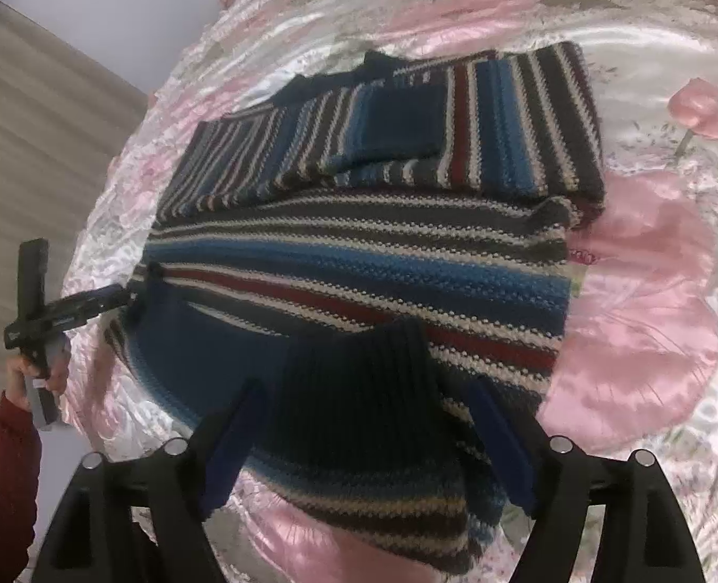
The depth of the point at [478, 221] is 19.7 cm.
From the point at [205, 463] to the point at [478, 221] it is 19.5 cm.
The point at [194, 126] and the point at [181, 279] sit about 35.7 cm from each other.
